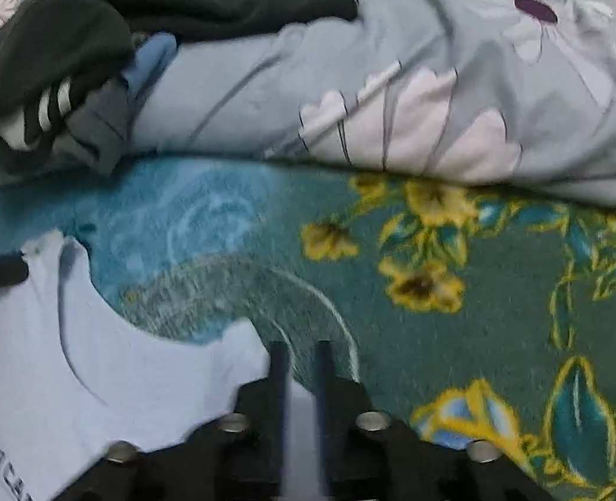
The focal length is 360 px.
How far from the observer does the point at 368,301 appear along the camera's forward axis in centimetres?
16.9

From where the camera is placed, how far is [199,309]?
0.18 m

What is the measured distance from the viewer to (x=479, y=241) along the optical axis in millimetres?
173

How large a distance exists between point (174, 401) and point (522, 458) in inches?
6.25

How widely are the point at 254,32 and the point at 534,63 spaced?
0.20m

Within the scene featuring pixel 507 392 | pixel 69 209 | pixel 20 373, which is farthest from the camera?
pixel 69 209

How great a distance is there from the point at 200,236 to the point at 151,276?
39 mm

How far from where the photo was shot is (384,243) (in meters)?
0.18

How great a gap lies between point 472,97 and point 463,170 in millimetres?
42

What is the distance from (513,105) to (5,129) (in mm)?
371

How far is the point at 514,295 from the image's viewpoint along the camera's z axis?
0.504ft

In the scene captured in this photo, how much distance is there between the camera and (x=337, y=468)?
2.75 inches

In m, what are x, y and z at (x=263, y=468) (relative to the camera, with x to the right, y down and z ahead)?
(-0.010, 0.048, 0.069)

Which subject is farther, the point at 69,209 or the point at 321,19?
the point at 69,209

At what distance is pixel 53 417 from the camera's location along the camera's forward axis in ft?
0.50

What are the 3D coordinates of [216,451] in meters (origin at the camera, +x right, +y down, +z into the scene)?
(-0.020, 0.044, 0.069)

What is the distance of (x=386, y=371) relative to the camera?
14.9cm

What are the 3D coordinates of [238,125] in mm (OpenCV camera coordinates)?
(-45, -82, 225)

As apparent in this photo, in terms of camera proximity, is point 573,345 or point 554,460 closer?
point 554,460

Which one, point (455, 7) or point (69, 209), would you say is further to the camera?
point (69, 209)

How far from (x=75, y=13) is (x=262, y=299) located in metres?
0.26

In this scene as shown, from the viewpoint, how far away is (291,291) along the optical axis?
18.0cm

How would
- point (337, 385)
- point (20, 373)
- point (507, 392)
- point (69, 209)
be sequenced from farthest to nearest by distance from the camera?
1. point (69, 209)
2. point (20, 373)
3. point (507, 392)
4. point (337, 385)
